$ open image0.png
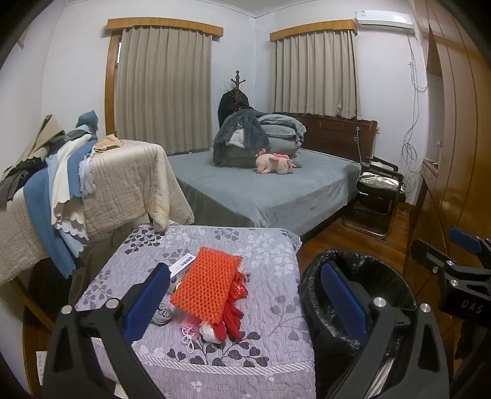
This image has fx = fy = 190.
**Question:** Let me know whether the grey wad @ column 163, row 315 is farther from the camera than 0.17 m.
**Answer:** Yes.

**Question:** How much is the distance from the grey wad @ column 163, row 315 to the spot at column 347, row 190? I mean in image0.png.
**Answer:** Between the grey wad @ column 163, row 315 and the spot at column 347, row 190, the distance is 1.81 m.

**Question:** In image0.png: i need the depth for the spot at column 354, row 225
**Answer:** Looking through the camera, the spot at column 354, row 225 is about 1.58 m away.

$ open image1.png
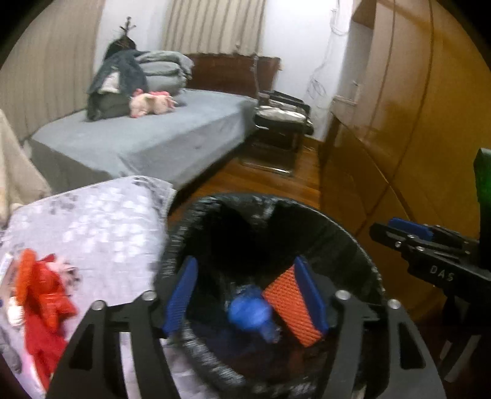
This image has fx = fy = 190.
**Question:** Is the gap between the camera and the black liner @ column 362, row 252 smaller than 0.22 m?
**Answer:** No.

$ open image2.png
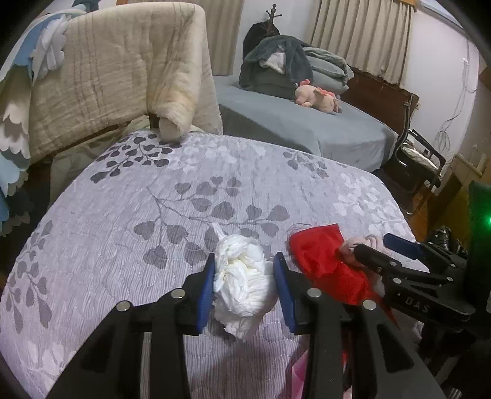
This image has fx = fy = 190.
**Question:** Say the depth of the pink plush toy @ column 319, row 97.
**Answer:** Along the camera's viewing axis, the pink plush toy @ column 319, row 97 is 0.96 m out.

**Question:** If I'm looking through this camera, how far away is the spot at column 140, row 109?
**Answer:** Along the camera's viewing axis, the spot at column 140, row 109 is 0.32 m out.

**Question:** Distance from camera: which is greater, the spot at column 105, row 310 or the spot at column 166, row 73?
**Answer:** Of the spot at column 105, row 310 and the spot at column 166, row 73, the more remote from the camera is the spot at column 166, row 73.

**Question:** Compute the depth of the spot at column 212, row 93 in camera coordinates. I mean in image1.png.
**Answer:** The spot at column 212, row 93 is at a depth of 1.83 m.

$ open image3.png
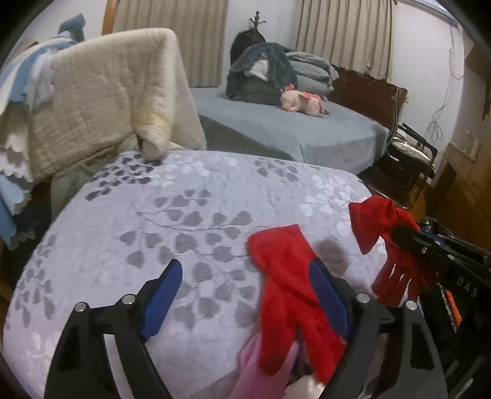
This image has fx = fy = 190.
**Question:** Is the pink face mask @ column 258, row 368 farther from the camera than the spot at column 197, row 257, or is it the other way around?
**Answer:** In terms of distance to the camera, between the pink face mask @ column 258, row 368 and the spot at column 197, row 257 the larger belongs to the spot at column 197, row 257.

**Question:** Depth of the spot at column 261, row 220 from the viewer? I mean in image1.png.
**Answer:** The camera is separated from the spot at column 261, row 220 by 0.33 m.

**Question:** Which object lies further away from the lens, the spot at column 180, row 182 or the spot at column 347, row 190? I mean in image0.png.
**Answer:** Depth comparison of the spot at column 180, row 182 and the spot at column 347, row 190: the farther is the spot at column 347, row 190.

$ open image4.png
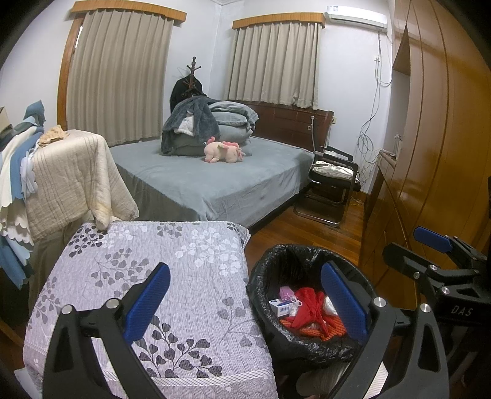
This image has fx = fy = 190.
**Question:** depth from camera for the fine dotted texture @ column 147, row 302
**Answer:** Measured from the camera, the fine dotted texture @ column 147, row 302 is 0.08 m away.

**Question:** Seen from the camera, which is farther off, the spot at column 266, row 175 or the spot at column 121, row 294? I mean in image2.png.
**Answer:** Given the spot at column 266, row 175 and the spot at column 121, row 294, the farther one from the lens is the spot at column 266, row 175.

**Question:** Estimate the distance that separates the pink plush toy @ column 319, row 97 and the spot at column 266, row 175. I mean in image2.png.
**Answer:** distance from the pink plush toy @ column 319, row 97 to the spot at column 266, row 175 is roughly 1.03 m

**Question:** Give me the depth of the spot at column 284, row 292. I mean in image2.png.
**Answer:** In camera coordinates, the spot at column 284, row 292 has a depth of 0.08 m.

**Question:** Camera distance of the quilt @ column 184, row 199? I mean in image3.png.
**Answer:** The distance between the lens and the quilt @ column 184, row 199 is 0.26 m.

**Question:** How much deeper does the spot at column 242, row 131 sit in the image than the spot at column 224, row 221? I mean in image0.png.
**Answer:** The range offset of the spot at column 242, row 131 beyond the spot at column 224, row 221 is 0.51 m.

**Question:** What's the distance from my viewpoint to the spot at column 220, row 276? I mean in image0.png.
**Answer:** The picture puts the spot at column 220, row 276 at a depth of 0.35 m.

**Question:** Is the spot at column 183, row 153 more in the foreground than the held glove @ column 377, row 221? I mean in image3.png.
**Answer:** No.

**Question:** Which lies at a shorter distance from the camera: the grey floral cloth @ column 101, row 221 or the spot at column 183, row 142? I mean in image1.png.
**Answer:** Measured from the camera, the closer of the grey floral cloth @ column 101, row 221 and the spot at column 183, row 142 is the grey floral cloth @ column 101, row 221.

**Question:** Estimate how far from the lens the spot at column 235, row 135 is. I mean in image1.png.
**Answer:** Seen from the camera, the spot at column 235, row 135 lies at a depth of 1.42 m.

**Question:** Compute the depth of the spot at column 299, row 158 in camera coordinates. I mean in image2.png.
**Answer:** The z-distance from the camera to the spot at column 299, row 158 is 0.32 m.

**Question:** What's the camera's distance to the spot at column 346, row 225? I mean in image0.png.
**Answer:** In camera coordinates, the spot at column 346, row 225 has a depth of 1.60 m.

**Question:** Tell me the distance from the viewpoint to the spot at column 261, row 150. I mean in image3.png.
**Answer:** The spot at column 261, row 150 is at a depth of 0.65 m.

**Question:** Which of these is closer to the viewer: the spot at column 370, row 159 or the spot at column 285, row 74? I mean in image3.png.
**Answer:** When the spot at column 370, row 159 and the spot at column 285, row 74 are compared by distance to the camera, the closer is the spot at column 285, row 74.

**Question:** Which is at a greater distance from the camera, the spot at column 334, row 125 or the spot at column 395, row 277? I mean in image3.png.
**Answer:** Seen from the camera, of the spot at column 334, row 125 and the spot at column 395, row 277 the further one is the spot at column 334, row 125.

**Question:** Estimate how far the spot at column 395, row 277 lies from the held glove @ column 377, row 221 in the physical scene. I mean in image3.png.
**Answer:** The real-world distance between the held glove @ column 377, row 221 and the spot at column 395, row 277 is approximately 0.06 m.

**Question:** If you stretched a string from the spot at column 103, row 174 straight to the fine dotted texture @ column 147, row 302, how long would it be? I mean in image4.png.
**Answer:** Going straight from the spot at column 103, row 174 to the fine dotted texture @ column 147, row 302 covers 0.59 m.

